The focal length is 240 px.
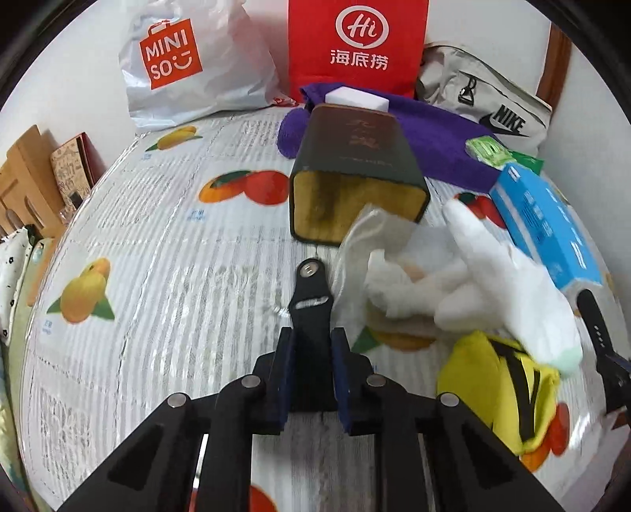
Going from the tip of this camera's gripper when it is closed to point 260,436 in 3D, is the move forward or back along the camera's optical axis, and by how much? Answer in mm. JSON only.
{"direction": "back", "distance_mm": 31}

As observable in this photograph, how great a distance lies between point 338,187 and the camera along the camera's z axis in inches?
4.93

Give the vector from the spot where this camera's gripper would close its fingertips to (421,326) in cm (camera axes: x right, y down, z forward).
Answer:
(6.6, -0.3, 0.2)

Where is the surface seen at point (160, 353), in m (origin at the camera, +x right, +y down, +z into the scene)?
(-0.090, 0.047, 0.118)

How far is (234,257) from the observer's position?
0.159 metres

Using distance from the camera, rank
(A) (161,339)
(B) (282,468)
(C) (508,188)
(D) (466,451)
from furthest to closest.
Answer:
1. (C) (508,188)
2. (A) (161,339)
3. (B) (282,468)
4. (D) (466,451)

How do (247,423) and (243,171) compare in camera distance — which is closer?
(247,423)

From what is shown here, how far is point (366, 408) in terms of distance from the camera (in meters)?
0.067

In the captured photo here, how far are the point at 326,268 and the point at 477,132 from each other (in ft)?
1.374

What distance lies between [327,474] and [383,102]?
398mm

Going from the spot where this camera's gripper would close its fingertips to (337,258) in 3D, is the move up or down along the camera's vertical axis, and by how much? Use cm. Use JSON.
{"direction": "up", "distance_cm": 4.4}

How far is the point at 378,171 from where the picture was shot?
0.119 m

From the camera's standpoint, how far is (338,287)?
142 mm

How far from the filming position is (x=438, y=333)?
0.132 m

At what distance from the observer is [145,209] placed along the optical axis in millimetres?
184

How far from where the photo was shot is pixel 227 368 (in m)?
0.118

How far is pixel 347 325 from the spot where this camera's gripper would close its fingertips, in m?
0.022

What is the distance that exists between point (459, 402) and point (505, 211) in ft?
0.806

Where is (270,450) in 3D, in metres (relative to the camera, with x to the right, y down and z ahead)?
(-0.020, 0.088, 0.096)

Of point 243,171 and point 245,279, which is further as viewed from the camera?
point 243,171

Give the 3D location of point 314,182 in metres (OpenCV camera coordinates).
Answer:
(0.002, -0.049, 0.125)

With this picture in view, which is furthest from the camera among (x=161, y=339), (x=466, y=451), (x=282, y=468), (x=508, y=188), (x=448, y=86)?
(x=448, y=86)

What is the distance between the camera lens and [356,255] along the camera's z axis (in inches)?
5.66

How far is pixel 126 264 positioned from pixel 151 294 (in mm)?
44

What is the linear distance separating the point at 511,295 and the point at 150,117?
1.580 ft

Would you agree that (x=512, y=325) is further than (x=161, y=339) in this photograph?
No

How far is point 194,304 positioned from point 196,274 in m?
0.023
